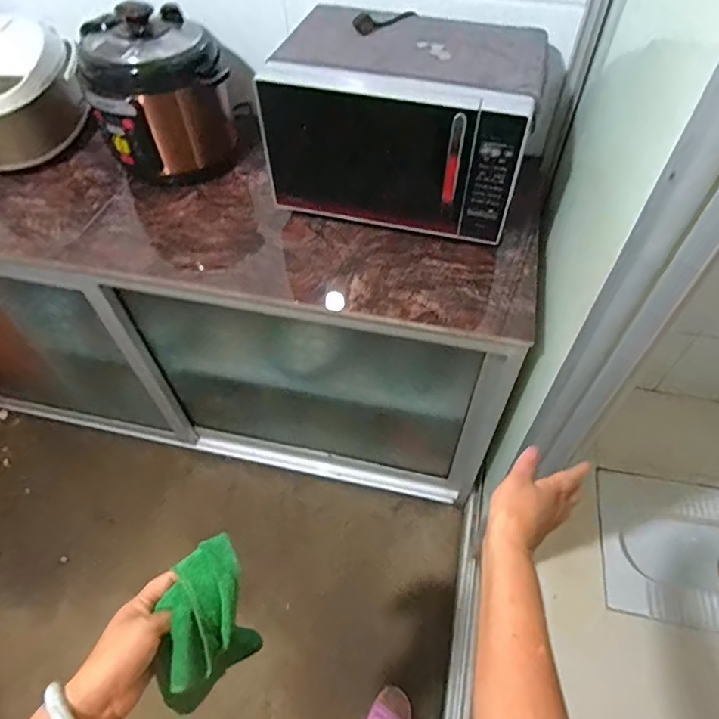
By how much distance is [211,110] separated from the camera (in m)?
1.032

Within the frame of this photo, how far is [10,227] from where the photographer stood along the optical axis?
1.053m

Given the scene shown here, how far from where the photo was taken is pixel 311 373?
124.1 cm

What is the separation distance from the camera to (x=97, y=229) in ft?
3.301

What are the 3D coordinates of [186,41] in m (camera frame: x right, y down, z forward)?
(-0.317, -0.581, 0.938)

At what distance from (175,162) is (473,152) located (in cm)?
63.5

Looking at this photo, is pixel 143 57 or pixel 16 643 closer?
pixel 143 57

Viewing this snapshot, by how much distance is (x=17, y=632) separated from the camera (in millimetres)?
1409

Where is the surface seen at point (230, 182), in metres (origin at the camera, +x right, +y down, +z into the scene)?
(-0.283, -0.388, 1.111)

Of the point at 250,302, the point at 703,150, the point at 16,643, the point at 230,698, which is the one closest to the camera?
the point at 703,150

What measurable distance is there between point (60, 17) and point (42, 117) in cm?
53.2

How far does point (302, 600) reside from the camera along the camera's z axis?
1.326 metres

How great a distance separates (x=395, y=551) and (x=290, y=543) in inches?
11.86

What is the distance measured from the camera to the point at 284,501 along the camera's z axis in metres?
1.467

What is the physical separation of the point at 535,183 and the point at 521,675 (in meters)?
1.088

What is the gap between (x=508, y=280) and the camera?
892 mm

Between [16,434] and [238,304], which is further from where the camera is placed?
[16,434]

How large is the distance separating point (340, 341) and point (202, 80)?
589mm

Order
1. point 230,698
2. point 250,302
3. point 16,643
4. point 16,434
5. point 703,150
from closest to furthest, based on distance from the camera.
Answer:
point 703,150 → point 250,302 → point 230,698 → point 16,643 → point 16,434

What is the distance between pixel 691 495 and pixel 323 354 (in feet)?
3.853

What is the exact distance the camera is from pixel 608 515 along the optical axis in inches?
57.11

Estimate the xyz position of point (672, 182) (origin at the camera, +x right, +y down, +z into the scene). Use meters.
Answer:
(0.278, -0.157, 0.435)
